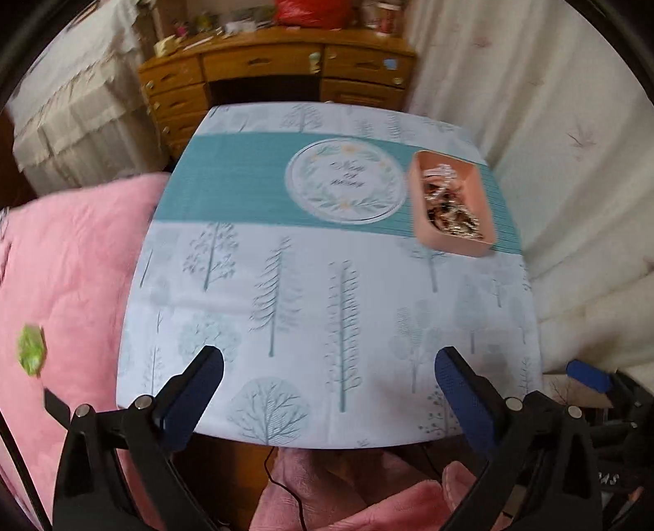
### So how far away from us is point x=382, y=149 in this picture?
approximately 45.4 cm

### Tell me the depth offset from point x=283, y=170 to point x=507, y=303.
approximately -8.0 cm

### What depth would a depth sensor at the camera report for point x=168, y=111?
approximately 87.9 cm

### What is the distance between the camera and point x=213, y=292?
approximately 31.4 cm

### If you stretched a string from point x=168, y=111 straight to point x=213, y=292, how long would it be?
approximately 114.5 cm

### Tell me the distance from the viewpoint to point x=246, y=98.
approximately 89.4 cm

